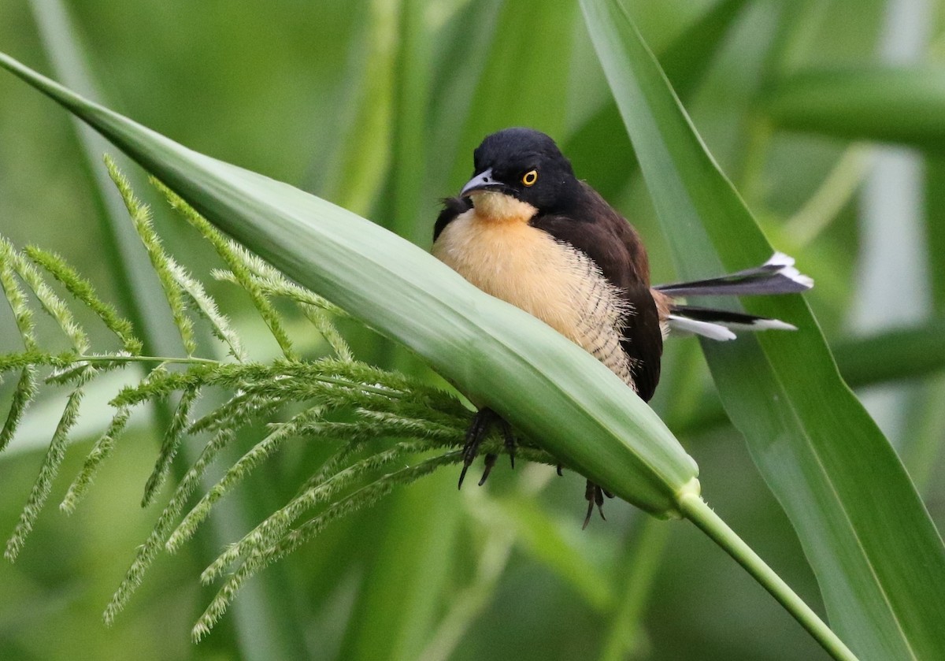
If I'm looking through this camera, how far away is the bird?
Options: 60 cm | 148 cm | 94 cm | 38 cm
38 cm
